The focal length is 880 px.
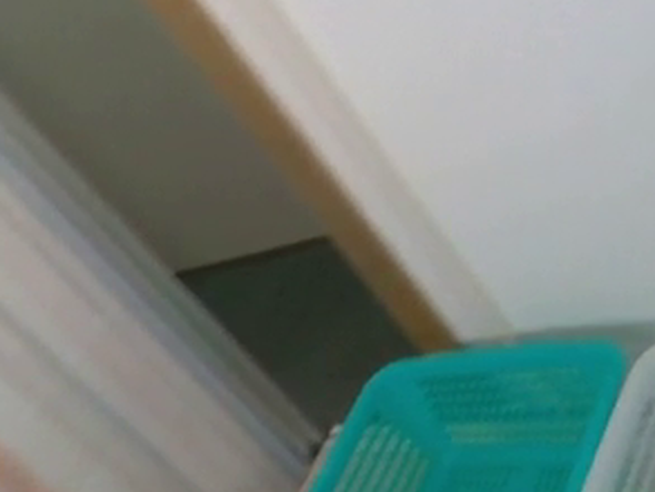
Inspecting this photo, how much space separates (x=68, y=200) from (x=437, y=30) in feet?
1.356

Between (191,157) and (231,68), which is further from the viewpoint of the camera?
(191,157)

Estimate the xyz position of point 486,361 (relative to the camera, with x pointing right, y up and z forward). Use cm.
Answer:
(13.6, -10.0, 76.6)

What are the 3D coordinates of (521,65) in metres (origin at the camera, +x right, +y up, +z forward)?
(0.135, 0.124, 0.641)

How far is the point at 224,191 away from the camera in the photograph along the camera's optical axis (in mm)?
3469

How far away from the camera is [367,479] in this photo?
80.1cm

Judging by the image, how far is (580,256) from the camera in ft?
2.440

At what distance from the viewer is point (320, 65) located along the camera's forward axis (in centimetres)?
73.4

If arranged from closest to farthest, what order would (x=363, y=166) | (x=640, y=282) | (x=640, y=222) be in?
1. (x=640, y=222)
2. (x=640, y=282)
3. (x=363, y=166)

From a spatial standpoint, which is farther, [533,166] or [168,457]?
[168,457]

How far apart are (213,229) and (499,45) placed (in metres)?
3.096

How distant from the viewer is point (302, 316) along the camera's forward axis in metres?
3.080

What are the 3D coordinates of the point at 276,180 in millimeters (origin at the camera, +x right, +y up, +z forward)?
(-193, 237, 3282)

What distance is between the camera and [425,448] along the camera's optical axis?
2.772 ft

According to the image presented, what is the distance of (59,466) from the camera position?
0.842 metres

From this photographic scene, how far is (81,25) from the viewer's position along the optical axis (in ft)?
10.220

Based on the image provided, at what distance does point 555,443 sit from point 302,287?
2.500m

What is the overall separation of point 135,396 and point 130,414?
0.020 metres

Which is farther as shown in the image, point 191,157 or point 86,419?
point 191,157

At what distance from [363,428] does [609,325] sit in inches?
9.33

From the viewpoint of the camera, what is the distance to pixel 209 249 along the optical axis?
12.476ft

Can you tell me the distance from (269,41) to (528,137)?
22.1cm

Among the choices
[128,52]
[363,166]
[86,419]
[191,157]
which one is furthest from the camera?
[191,157]
